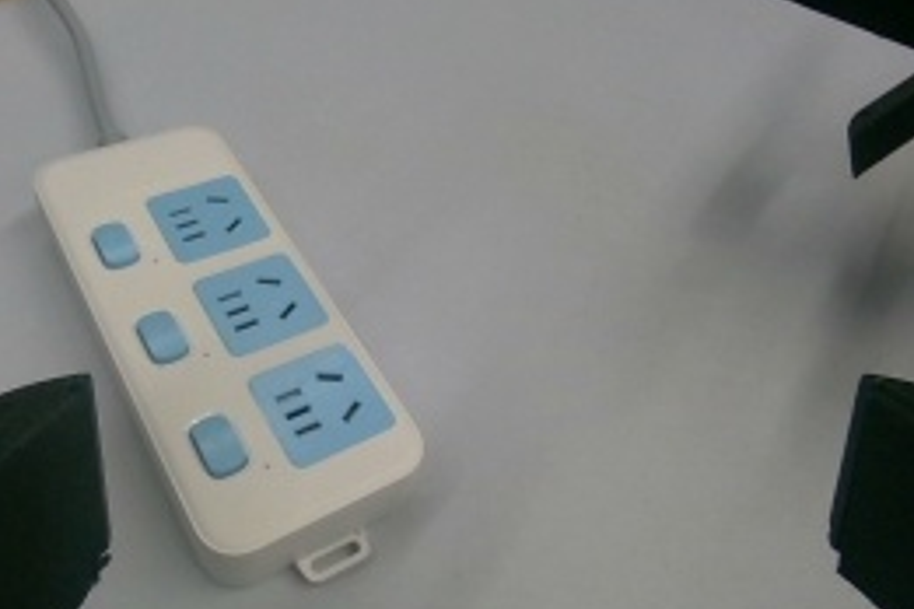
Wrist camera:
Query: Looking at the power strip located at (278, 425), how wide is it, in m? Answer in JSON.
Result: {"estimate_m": 0.07}
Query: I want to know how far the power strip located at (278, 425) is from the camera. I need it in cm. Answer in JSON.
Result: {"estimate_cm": 22}
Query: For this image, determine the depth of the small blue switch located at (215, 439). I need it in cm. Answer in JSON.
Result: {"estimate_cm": 21}
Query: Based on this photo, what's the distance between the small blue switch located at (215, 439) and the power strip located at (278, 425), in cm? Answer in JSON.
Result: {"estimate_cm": 2}
